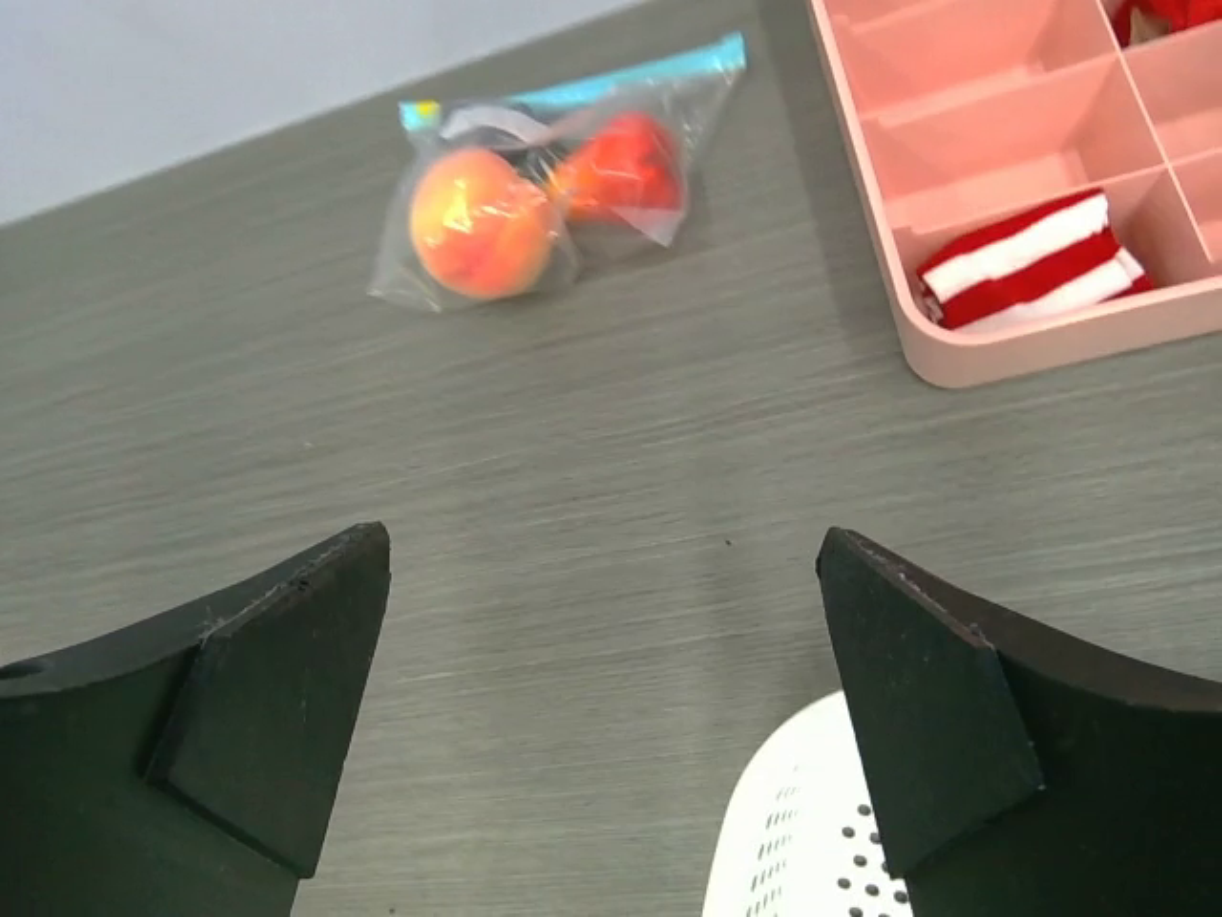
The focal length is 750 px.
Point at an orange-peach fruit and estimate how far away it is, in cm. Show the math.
Position in the image: (482, 224)
Edges: (421, 180), (539, 275)
Size in the image = √((539 − 421)² + (275 − 180)²) = 151 px
True size ≈ 8.1 cm
Depth = focal length × true size ÷ size in the image = 750 × 8.1 ÷ 151 = 40.2 cm
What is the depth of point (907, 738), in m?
0.105
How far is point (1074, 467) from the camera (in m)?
0.349
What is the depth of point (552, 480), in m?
0.425
